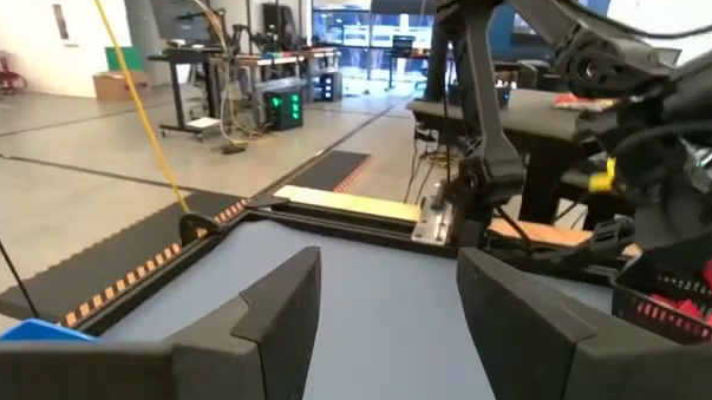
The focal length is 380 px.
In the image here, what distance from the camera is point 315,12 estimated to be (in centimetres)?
524.3

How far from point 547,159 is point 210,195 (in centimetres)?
261.0

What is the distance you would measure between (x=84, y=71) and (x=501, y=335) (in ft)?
23.441

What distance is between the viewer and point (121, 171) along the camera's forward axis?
3.294 metres

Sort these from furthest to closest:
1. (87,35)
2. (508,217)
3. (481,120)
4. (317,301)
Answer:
1. (87,35)
2. (508,217)
3. (481,120)
4. (317,301)

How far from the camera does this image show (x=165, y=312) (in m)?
0.444

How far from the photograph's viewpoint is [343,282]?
0.510 meters

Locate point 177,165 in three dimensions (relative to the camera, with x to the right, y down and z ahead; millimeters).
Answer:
(-1642, -315, 3504)

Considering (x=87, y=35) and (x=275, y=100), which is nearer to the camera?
(x=275, y=100)

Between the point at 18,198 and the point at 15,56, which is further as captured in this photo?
the point at 15,56

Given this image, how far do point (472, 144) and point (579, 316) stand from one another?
1.647 feet

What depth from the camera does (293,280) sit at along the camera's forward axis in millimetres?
83

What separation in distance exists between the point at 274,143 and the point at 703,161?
4175mm

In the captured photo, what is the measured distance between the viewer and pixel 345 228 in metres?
0.619

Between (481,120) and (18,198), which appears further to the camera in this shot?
(18,198)

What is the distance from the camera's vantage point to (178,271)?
51.1cm

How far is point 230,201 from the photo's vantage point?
284.0cm

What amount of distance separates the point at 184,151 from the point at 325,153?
1434 mm

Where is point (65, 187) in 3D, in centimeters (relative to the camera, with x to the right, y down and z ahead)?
(-225.5, -10.1, 293.0)

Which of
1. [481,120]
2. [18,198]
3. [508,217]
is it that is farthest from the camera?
[18,198]

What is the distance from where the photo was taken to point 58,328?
33.1 centimetres

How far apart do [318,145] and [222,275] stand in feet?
12.433

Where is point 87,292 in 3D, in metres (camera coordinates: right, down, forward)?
(-1.268, 0.436, 1.782)
